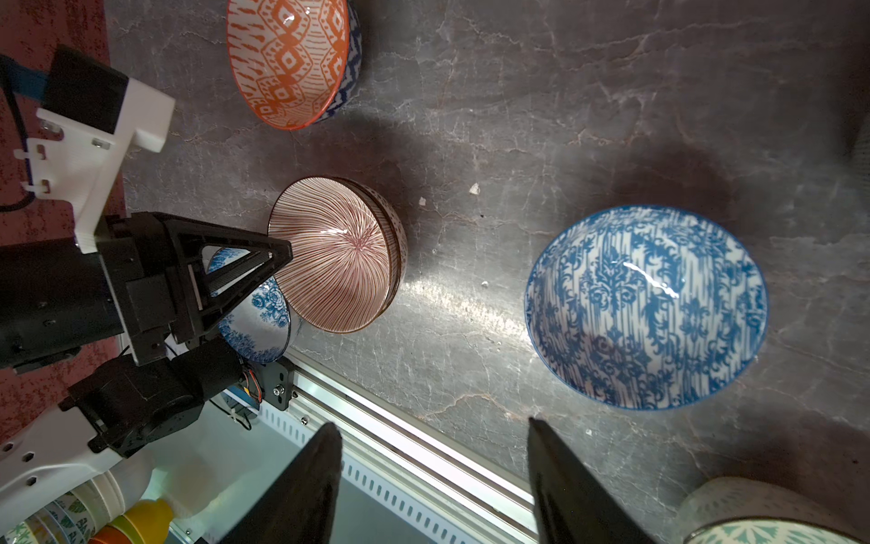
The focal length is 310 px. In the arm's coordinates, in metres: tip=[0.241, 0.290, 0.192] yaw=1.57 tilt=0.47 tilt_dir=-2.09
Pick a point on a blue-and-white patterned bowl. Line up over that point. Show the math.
Blue-and-white patterned bowl: at (648, 289)
Where the gripper would land: (518, 282)
Error right in the picture ~ 0.088 m
Error up in the picture ~ 0.008 m (measured in the arm's xy plane; from this camera angle, the point appears below the landing spot)
Picture right, in the arm's axes = (cos(yaw), sin(yaw)) = (cos(1.57), sin(1.57)) = (0.001, 1.000)
Picture up, in the arm's axes = (-sin(yaw), cos(yaw)) = (-1.000, 0.001)
Move = error right * picture right + error up * picture up = 0.088 * (0.001, 1.000) + 0.008 * (-1.000, 0.001) = (-0.008, 0.088) m
New position = tip + move = (0.241, 0.290) + (-0.008, 0.088) = (0.233, 0.378) m
Distance to move = sqrt((-0.008)**2 + 0.088**2) = 0.088 m
Lined up before the move (within 0.02 m)? 0.088 >= 0.02, so no
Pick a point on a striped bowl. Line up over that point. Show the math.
Striped bowl: at (340, 280)
Where the gripper would land: (518, 282)
Error right in the picture ~ -0.150 m
Error up in the picture ~ -0.005 m
Picture right, in the arm's axes = (cos(yaw), sin(yaw)) = (cos(1.57), sin(1.57)) = (0.001, 1.000)
Picture up, in the arm's axes = (-sin(yaw), cos(yaw)) = (-1.000, 0.001)
Move = error right * picture right + error up * picture up = -0.150 * (0.001, 1.000) + (-0.005) * (-1.000, 0.001) = (0.005, -0.150) m
New position = tip + move = (0.241, 0.290) + (0.005, -0.150) = (0.246, 0.140) m
Distance to move = sqrt(0.005**2 + (-0.150)**2) = 0.150 m
Lined up before the move (within 0.02 m)? 0.150 >= 0.02, so no
